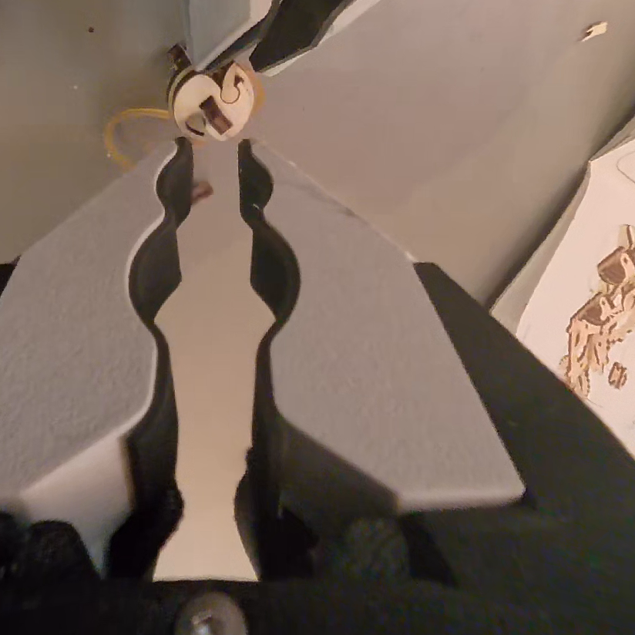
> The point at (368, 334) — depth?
0.086 m
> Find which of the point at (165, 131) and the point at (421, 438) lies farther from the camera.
the point at (165, 131)
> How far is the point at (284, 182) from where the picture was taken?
0.112 m
